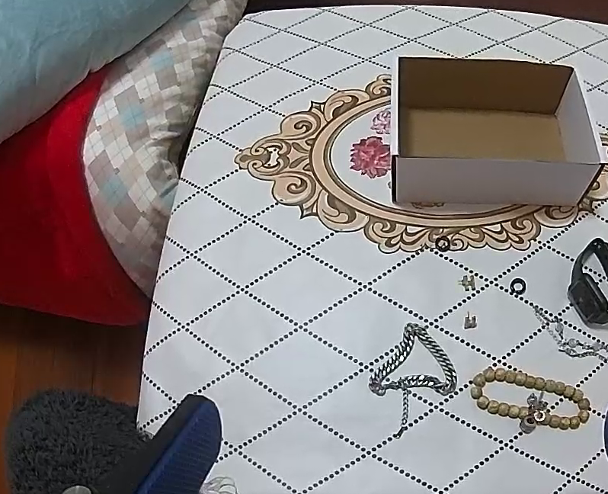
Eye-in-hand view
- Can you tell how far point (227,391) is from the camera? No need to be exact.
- Approximately 37 centimetres.
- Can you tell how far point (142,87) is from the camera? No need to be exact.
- Approximately 50 centimetres.
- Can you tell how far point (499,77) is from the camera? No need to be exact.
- Approximately 40 centimetres.
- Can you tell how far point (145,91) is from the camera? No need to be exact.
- Approximately 50 centimetres.
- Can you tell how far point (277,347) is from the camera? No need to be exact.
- Approximately 38 centimetres.
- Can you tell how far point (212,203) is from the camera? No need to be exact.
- Approximately 45 centimetres.
